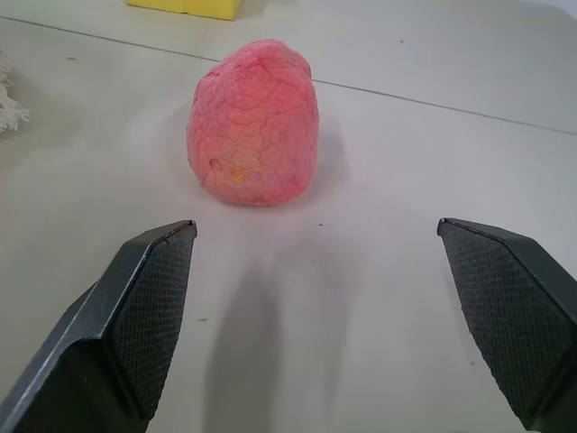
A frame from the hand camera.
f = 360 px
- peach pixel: (254, 135)
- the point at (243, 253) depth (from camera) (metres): 0.146
